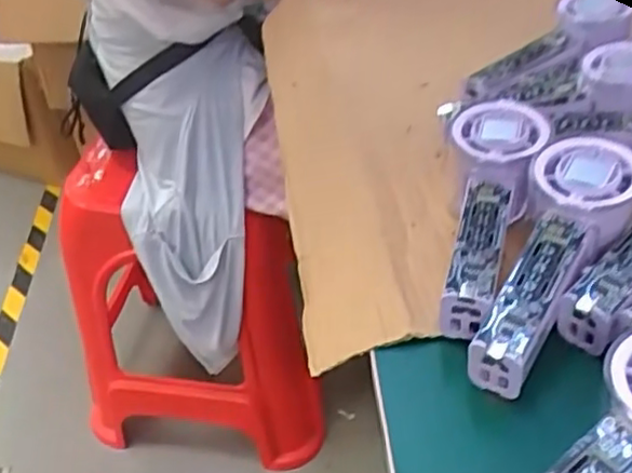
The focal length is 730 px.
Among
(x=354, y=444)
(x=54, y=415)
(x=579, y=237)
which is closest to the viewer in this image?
(x=579, y=237)

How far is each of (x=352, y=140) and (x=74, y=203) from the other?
0.60 meters

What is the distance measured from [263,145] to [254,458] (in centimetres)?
56.9

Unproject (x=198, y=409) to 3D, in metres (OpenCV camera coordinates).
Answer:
(-0.192, 0.283, 1.185)

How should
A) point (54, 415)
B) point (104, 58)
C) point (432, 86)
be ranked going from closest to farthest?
point (432, 86) < point (104, 58) < point (54, 415)

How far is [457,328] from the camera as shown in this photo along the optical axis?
1.245ft

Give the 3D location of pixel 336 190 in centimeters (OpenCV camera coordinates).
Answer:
(1.4, -3.2, 51.6)

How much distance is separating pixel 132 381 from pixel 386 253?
848 mm

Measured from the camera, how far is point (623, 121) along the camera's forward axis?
18.22 inches

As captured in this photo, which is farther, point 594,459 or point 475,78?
point 475,78

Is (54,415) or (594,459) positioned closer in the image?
(594,459)

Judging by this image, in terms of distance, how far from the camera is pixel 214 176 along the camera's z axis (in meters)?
0.93

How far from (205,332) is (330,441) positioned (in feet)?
1.08

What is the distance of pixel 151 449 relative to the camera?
1.28m

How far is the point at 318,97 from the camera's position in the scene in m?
0.63

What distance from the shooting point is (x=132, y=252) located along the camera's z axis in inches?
39.65

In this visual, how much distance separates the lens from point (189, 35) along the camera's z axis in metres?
0.88

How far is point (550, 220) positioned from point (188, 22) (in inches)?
23.99

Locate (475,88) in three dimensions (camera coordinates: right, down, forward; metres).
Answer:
(0.114, -0.106, 0.530)

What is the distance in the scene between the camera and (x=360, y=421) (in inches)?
50.43

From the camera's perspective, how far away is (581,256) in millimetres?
374

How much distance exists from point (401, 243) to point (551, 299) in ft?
0.35
